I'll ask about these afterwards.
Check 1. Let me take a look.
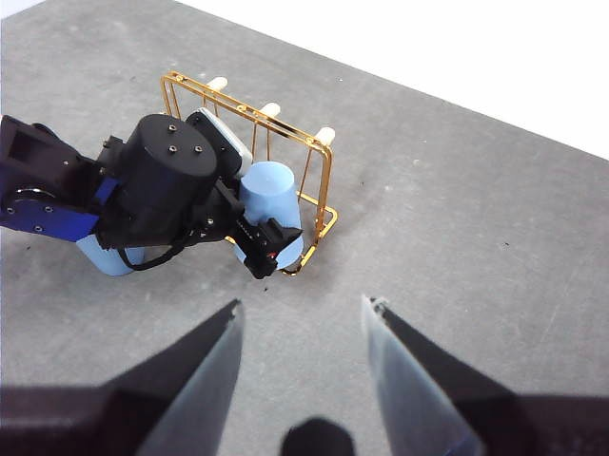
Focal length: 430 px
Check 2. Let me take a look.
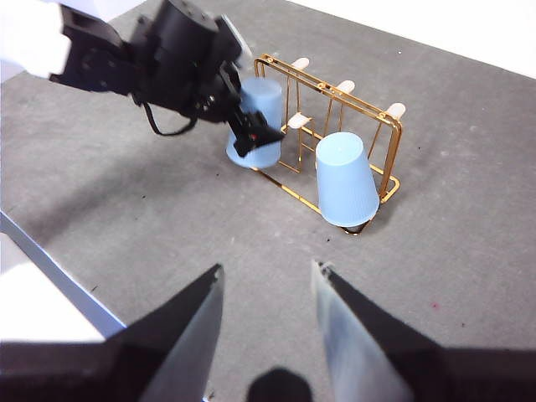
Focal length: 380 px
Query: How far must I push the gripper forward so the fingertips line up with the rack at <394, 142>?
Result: About 333 mm.
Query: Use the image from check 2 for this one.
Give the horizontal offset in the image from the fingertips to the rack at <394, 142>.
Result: Right: 144 mm.
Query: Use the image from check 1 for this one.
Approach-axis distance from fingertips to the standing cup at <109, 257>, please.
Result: About 321 mm.
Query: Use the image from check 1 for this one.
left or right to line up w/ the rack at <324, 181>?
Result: Right.
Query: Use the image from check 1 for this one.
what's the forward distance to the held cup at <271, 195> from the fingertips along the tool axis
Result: About 260 mm.
